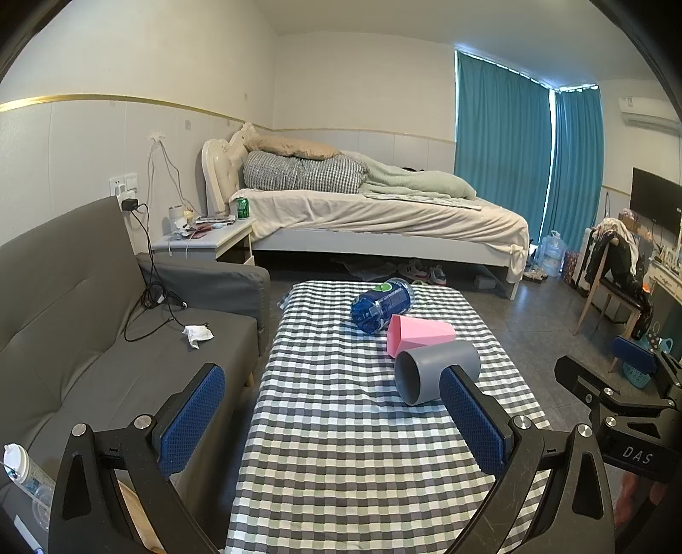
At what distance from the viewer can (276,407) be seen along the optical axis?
0.291 metres

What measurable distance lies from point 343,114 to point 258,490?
3040 millimetres

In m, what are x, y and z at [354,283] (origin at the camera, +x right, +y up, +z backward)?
(0.054, 0.019, -0.600)

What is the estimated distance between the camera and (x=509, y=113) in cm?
209.5

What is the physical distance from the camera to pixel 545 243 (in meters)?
2.035

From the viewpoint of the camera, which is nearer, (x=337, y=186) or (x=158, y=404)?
(x=158, y=404)

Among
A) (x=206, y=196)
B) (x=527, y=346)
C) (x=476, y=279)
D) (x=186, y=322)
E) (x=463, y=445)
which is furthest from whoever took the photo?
(x=476, y=279)

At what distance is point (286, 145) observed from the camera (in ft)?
5.333

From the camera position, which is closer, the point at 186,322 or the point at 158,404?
the point at 158,404

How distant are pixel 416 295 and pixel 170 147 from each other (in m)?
1.325

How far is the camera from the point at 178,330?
717 millimetres

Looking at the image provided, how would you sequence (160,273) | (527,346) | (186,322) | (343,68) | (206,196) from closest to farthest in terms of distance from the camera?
(186,322)
(160,273)
(527,346)
(206,196)
(343,68)

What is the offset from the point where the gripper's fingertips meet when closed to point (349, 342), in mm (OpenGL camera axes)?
(30, -46, -281)

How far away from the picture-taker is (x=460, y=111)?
2.217m

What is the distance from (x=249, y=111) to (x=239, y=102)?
0.699 ft

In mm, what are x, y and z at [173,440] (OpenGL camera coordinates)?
(-51, -47, -63)

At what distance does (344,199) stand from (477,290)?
44.62 inches

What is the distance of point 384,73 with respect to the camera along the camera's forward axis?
6.902 ft

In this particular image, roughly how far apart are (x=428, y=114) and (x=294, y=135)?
4.982 ft

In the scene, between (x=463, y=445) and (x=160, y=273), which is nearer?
(x=463, y=445)

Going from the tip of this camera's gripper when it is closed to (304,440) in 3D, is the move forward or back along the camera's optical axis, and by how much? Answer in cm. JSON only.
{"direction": "forward", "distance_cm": 12.1}

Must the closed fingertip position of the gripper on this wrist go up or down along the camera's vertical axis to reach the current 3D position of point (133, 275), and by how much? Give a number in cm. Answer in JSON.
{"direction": "up", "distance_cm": 9.6}

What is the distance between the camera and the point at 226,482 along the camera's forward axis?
0.539 metres

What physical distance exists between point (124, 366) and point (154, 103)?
1.153 m

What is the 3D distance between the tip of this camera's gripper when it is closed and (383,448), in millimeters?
185

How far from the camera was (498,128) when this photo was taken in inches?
87.40

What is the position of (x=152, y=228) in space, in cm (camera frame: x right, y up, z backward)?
(-84.5, 30.0, -100.7)
